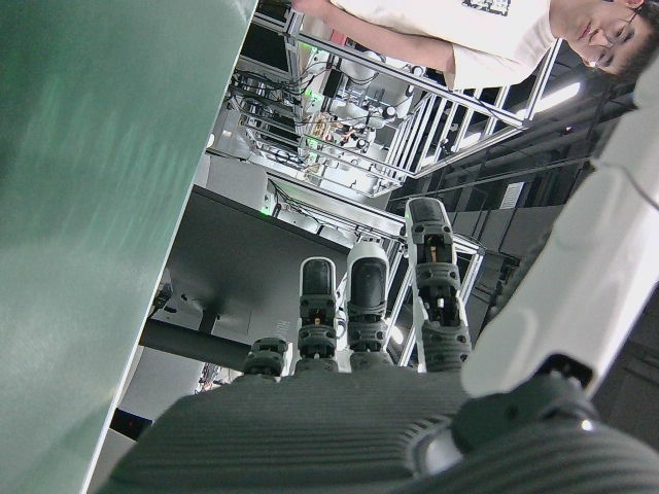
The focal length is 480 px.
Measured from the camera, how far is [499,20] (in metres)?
1.294

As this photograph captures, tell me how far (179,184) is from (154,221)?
29 mm

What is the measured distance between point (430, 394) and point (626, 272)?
40mm

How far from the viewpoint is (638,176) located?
0.070m

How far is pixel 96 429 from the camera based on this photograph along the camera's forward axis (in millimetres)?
271

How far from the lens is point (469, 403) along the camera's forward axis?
76 mm

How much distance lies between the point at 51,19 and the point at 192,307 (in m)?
0.656

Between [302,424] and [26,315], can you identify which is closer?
[302,424]

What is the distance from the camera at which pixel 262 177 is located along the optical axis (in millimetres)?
1981

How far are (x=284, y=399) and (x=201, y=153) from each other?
0.219 metres

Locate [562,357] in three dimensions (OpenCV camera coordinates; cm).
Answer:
(3.5, 1.6, 7.2)

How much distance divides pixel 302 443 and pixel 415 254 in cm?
12.3

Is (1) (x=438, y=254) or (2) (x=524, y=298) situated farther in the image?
(1) (x=438, y=254)

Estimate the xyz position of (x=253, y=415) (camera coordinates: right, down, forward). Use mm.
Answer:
(-13, 29, 84)

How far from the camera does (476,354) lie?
3.16 inches

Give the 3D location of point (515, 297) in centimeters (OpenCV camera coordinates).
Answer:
(3.0, 0.8, 7.8)

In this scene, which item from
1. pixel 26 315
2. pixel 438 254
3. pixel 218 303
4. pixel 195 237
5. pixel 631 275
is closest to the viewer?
pixel 631 275

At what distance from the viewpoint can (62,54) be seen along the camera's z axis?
0.116 metres

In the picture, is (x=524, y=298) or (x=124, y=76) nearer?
(x=524, y=298)

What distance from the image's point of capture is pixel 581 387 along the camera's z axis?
7.0 cm

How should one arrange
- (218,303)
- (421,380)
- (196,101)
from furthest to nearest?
(218,303) → (196,101) → (421,380)

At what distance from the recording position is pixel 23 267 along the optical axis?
0.134 m

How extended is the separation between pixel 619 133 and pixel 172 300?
2.407 ft
